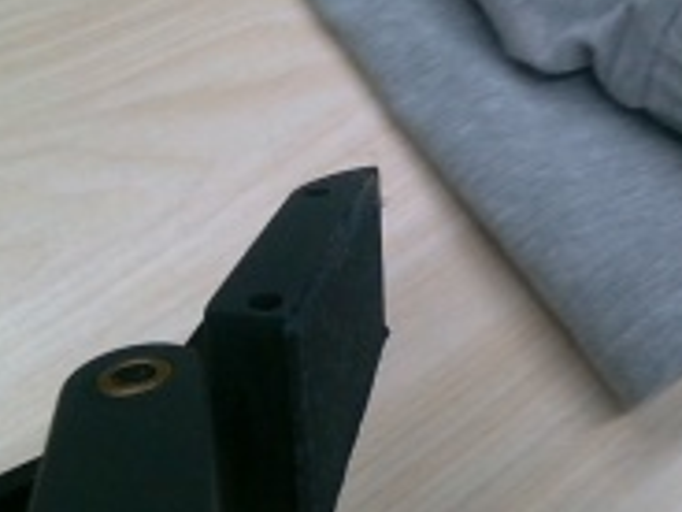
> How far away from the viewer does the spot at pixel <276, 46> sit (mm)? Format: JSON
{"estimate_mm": 216}
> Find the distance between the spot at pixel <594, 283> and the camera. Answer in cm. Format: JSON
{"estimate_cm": 17}
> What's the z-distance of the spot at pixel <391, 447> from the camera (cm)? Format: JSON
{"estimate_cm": 17}
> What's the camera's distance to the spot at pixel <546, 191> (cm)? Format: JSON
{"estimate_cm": 19}
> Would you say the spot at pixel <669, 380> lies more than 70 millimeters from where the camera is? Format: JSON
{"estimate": true}
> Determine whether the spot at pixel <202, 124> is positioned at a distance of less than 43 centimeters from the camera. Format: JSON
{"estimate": true}
